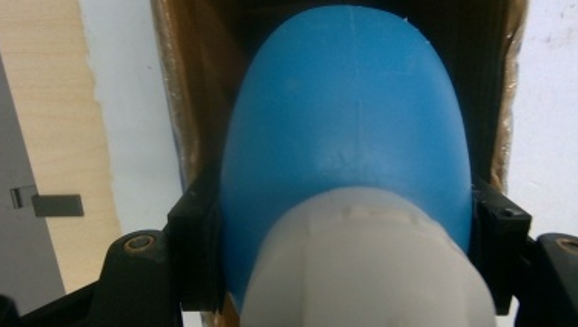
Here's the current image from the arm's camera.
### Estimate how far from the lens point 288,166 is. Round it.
~7cm

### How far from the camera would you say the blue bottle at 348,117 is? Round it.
~7cm

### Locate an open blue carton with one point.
Not in frame

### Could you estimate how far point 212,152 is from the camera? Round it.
~10cm

